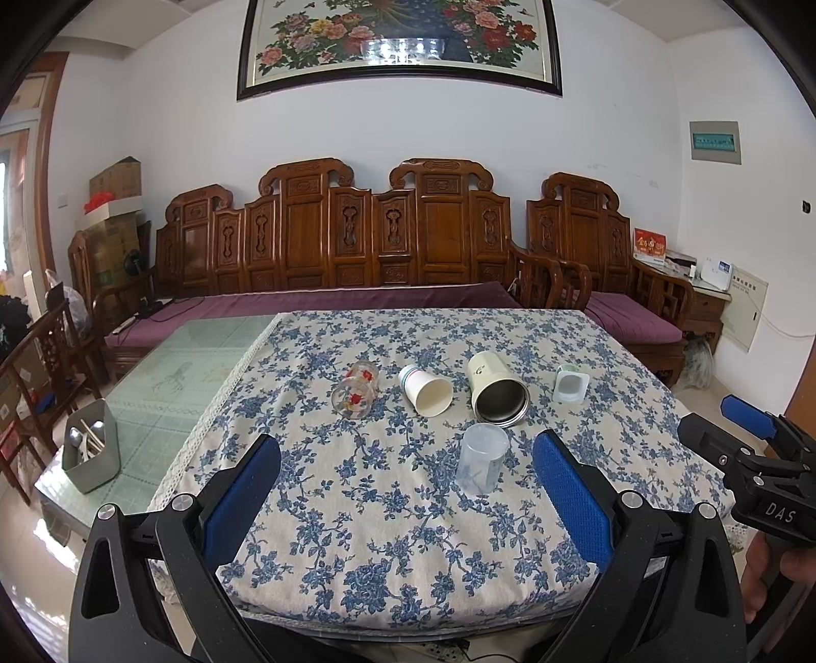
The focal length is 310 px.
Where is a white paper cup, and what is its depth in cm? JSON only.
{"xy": [426, 390], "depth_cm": 49.0}
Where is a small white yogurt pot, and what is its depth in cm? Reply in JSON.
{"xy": [570, 384], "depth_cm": 51.6}
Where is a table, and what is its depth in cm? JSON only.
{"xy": [408, 561], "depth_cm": 28.6}
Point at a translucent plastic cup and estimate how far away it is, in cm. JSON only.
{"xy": [481, 458], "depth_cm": 33.5}
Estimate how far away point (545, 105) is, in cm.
123.1
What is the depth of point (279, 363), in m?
0.657
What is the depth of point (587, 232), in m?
1.454
